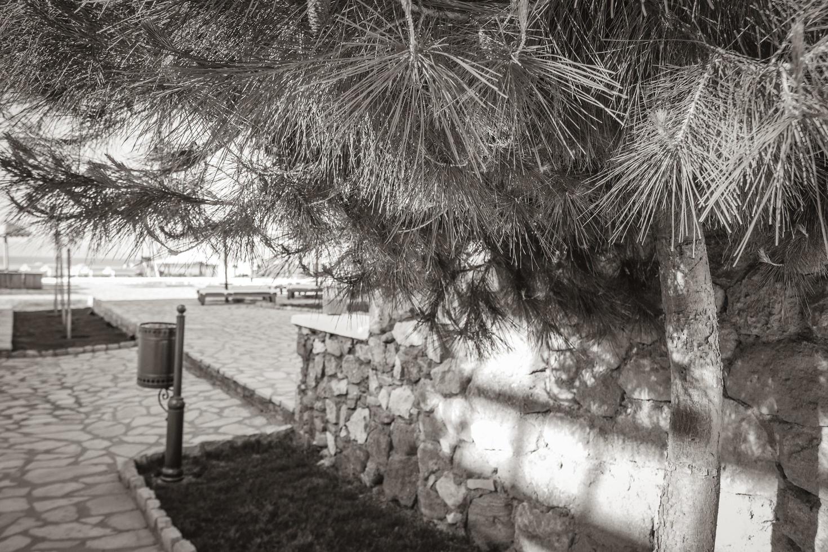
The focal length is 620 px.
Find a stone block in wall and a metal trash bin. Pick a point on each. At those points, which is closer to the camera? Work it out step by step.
Stone block in wall: pixel (765, 308), depth ≈ 239.8 cm
Metal trash bin: pixel (156, 354), depth ≈ 395.3 cm
Comparison: 239.8 < 395.3
Answer: stone block in wall
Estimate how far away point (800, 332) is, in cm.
232.9
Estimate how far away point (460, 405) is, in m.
3.360
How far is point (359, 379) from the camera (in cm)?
399.9
